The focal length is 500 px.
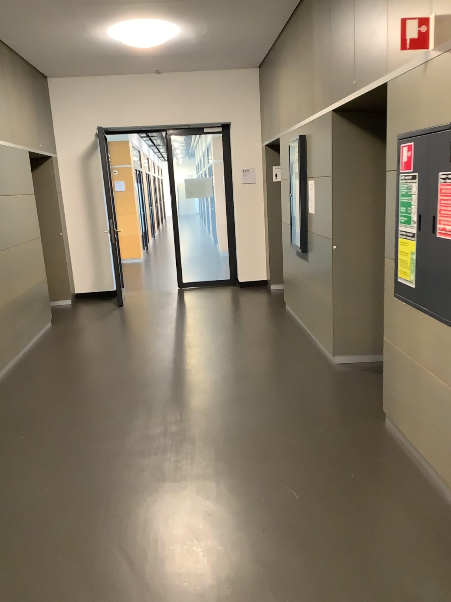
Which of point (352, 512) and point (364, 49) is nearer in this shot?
point (352, 512)

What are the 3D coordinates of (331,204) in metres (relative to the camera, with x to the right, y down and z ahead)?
(0.87, -0.73, 4.08)

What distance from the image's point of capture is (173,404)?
12.1 feet

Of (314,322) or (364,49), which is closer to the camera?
(364,49)

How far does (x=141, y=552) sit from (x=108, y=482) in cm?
62

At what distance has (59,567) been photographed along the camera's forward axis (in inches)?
85.1

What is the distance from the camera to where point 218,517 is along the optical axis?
2418 millimetres

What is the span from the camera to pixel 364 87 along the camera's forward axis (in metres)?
2.99

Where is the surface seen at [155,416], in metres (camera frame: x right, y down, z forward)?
(-0.49, 0.86, 3.52)

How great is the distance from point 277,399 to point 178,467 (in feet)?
3.50

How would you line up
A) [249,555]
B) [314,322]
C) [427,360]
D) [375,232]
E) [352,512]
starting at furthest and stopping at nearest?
[314,322], [375,232], [427,360], [352,512], [249,555]

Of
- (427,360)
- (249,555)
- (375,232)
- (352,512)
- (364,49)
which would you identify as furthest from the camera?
(375,232)

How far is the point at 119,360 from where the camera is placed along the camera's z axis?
4715 millimetres

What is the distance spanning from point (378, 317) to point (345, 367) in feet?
1.68

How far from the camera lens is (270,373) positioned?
13.7ft

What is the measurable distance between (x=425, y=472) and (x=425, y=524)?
1.31 feet

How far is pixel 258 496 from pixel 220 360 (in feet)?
6.84

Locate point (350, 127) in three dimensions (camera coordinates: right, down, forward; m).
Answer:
(0.98, -1.31, 3.92)

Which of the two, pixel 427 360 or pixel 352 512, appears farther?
pixel 427 360

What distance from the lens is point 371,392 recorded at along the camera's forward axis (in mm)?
3721

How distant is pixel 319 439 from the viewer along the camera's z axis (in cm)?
307

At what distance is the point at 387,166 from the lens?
2705mm

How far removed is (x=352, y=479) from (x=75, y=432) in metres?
1.81
